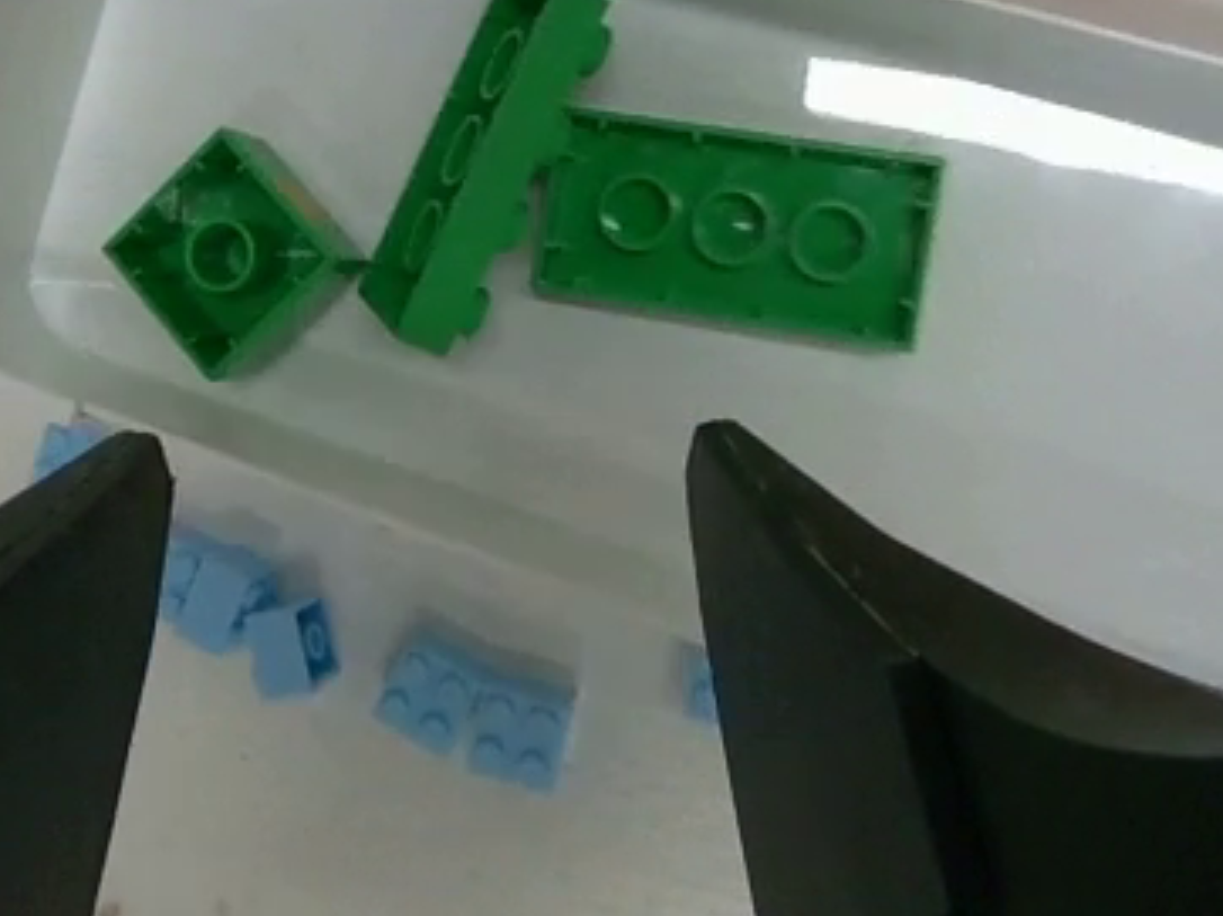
Q1. Which horizontal direction in the frame leads the white tray at x=1214, y=400 to the green brick at x=680, y=221?
[A] left
[B] right
A1. A

Q2. To bring the green brick at x=680, y=221 over to the white tray at x=1214, y=400, does the robot need to move it down or up in the image?
[A] down
[B] up
A2. A

Q3. The green brick at x=680, y=221 narrower than 0.02 metres?
[A] Yes
[B] No
A3. B

